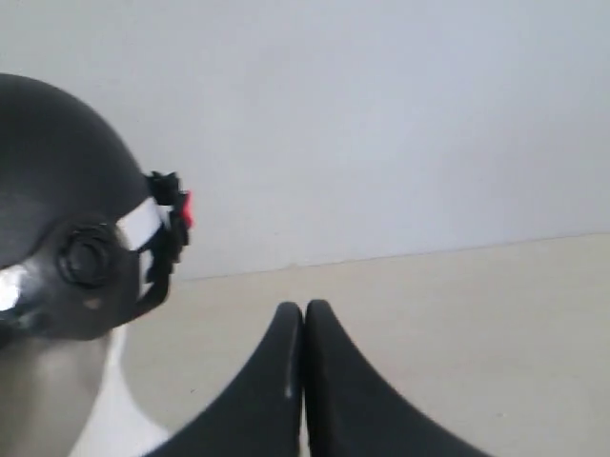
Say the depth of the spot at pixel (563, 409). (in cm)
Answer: 43.4 cm
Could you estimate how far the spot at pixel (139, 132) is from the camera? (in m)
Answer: 0.696 m
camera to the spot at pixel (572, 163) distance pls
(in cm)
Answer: 62.8 cm
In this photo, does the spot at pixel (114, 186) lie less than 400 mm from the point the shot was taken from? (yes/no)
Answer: Yes
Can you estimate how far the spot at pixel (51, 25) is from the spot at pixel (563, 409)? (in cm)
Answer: 74.6 cm
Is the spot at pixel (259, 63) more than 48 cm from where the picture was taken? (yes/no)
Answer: Yes
